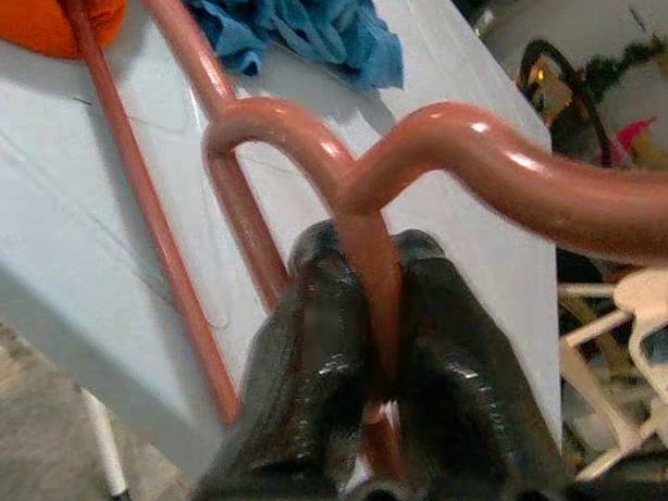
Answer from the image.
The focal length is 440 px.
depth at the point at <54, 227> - 14.6 centimeters
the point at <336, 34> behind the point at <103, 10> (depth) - 9.6 centimeters
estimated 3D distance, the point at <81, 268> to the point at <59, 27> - 10.2 centimeters
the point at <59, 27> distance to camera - 17.4 centimeters
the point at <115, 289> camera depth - 15.0 centimeters
